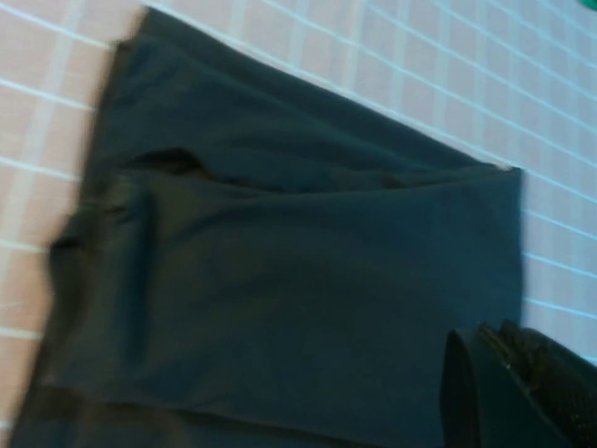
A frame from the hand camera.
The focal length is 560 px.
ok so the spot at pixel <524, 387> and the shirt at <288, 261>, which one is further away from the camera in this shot The shirt at <288, 261>.
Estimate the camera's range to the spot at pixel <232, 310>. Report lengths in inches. 12.8 inches.
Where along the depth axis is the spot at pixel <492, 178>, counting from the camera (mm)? 485 millimetres.
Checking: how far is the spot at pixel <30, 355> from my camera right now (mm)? 266 millimetres.
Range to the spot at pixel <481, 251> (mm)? 458 millimetres.
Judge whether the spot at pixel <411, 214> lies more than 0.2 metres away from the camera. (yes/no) Yes.
